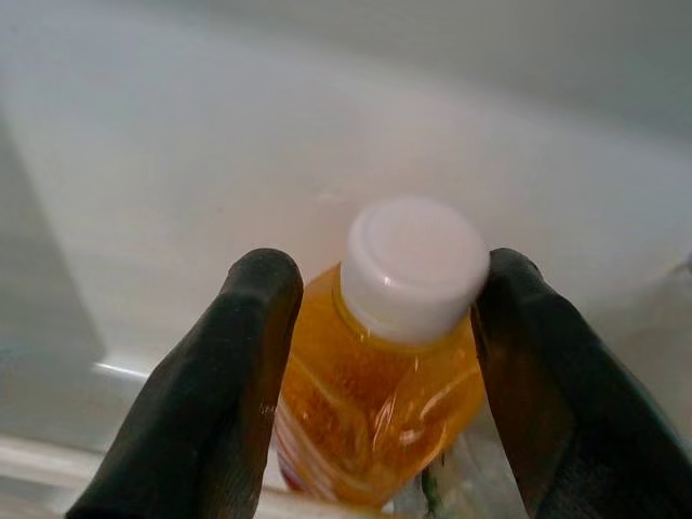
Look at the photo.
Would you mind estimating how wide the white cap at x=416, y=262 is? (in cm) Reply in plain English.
The real-world width of the white cap at x=416, y=262 is close to 3 cm.
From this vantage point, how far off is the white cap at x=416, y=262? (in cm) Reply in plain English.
Relative to the camera, the white cap at x=416, y=262 sits at a depth of 8 cm.
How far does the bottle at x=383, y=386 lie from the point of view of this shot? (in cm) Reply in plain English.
From the viewpoint of this photo, the bottle at x=383, y=386 is 10 cm away.
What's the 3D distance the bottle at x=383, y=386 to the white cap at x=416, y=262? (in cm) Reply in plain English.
The actual distance between the bottle at x=383, y=386 and the white cap at x=416, y=262 is close to 3 cm.
